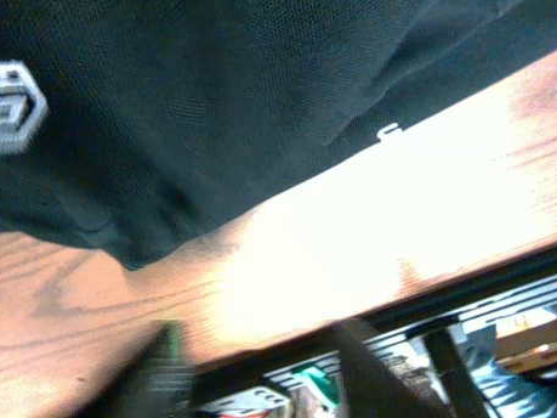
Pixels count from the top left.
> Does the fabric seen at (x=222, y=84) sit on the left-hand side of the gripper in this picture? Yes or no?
Yes.
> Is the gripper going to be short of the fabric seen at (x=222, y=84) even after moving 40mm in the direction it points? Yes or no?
Yes.
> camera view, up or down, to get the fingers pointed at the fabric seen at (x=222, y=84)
Up.
